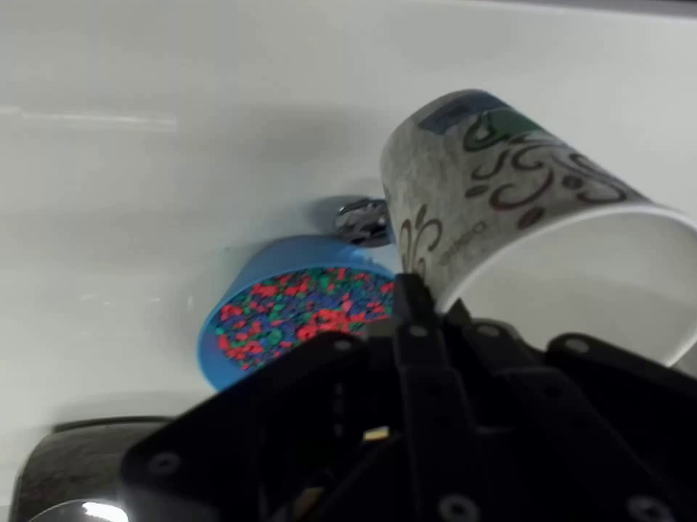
Q: How much more depth does point x=124, y=437 have than point x=441, y=379? [inches] Roughly is fine.
A: Roughly 15 in.
Q: How far is point x=441, y=379 located from point x=29, y=124? [inches] Roughly is fine.
A: Roughly 12 in.
Q: Is the distance from the camera to point x=29, y=124 greater than the distance to point x=456, y=150? Write 1 for yes and 0 for no.
A: 1
